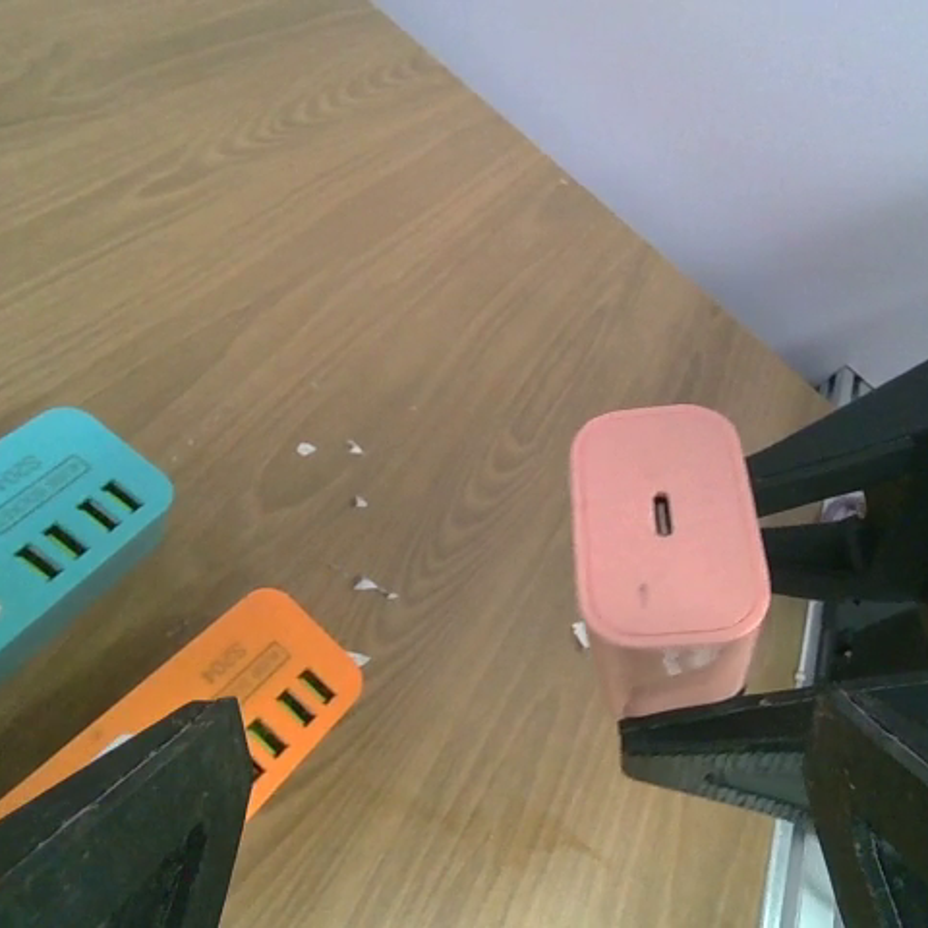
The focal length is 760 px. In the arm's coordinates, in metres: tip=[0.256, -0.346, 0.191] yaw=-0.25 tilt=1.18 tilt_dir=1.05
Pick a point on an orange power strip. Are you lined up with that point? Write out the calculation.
Orange power strip: pixel (263, 656)
Spot straight below the gripper: (203, 917)
Error right in the picture ~ -0.005 m (measured parallel to the ground, though from here the point appears right of the landing spot)
Error up in the picture ~ 0.067 m
Picture right, in the arm's axes = (cos(yaw), sin(yaw)) = (cos(-0.25), sin(-0.25)) = (0.969, -0.247)
Picture up, in the arm's axes = (-sin(yaw), cos(yaw)) = (0.247, 0.969)
Move = error right * picture right + error up * picture up = -0.005 * (0.969, -0.247) + 0.067 * (0.247, 0.969) = (0.012, 0.066) m
Target = tip + move = (0.256, -0.346) + (0.012, 0.066) = (0.268, -0.280) m
Distance to move = sqrt(0.012**2 + 0.066**2) = 0.067 m
Lined up (within 0.02 m)? 0.067 >= 0.02, so no
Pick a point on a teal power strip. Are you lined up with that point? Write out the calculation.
Teal power strip: pixel (31, 526)
Spot straight below the gripper: (203, 917)
Error right in the picture ~ -0.077 m
Error up in the picture ~ 0.091 m
Picture right, in the arm's axes = (cos(yaw), sin(yaw)) = (cos(-0.25), sin(-0.25)) = (0.969, -0.247)
Picture up, in the arm's axes = (-sin(yaw), cos(yaw)) = (0.247, 0.969)
Move = error right * picture right + error up * picture up = -0.077 * (0.969, -0.247) + 0.091 * (0.247, 0.969) = (-0.052, 0.107) m
Target = tip + move = (0.256, -0.346) + (-0.052, 0.107) = (0.204, -0.239) m
Distance to move = sqrt((-0.052)**2 + 0.107**2) = 0.119 m
Lined up (within 0.02 m)? 0.119 >= 0.02, so no
